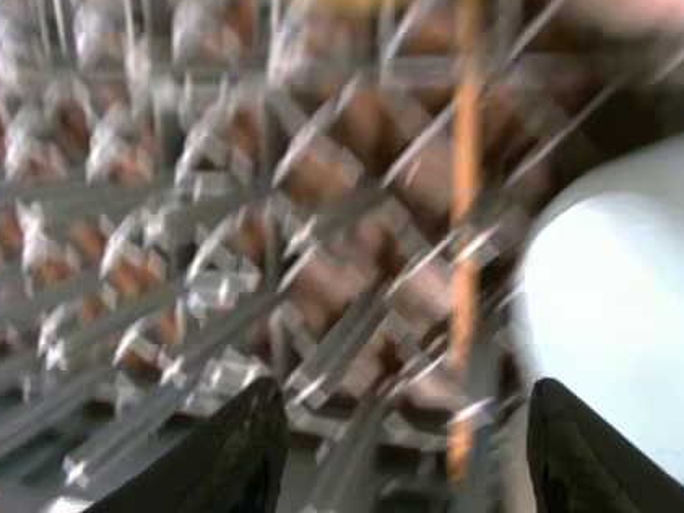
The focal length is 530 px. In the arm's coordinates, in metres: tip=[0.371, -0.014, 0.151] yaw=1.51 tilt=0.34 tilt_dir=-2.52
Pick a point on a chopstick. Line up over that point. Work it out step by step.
Chopstick: pixel (465, 172)
Where the gripper would land: (468, 237)
Gap right in the picture: about -0.002 m
Gap up in the picture: about 0.029 m
Picture right, in the arm's axes = (cos(yaw), sin(yaw)) = (cos(1.51), sin(1.51)) = (0.061, 0.998)
Picture up, in the arm's axes = (-sin(yaw), cos(yaw)) = (-0.998, 0.061)
Move = gap right * picture right + gap up * picture up = -0.002 * (0.061, 0.998) + 0.029 * (-0.998, 0.061) = (-0.029, 0.000) m
New position = tip + move = (0.371, -0.014) + (-0.029, 0.000) = (0.342, -0.014) m
Length of the move = sqrt((-0.029)^2 + 0.000^2) = 0.029 m
Already lined up (within 0.02 m)? 0.029 >= 0.02, so no
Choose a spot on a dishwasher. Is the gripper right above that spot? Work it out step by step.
Dishwasher: pixel (69, 254)
Where the gripper would land: (468, 237)
Gap right in the picture: about -0.222 m
Gap up in the picture: about -0.024 m
Picture right, in the arm's axes = (cos(yaw), sin(yaw)) = (cos(1.51), sin(1.51)) = (0.061, 0.998)
Picture up, in the arm's axes = (-sin(yaw), cos(yaw)) = (-0.998, 0.061)
Move = gap right * picture right + gap up * picture up = -0.222 * (0.061, 0.998) + (-0.024) * (-0.998, 0.061) = (0.010, -0.223) m
New position = tip + move = (0.371, -0.014) + (0.010, -0.223) = (0.381, -0.237) m
Length of the move = sqrt(0.010^2 + (-0.223)^2) = 0.223 m
Lined up (within 0.02 m)? 0.223 >= 0.02, so no
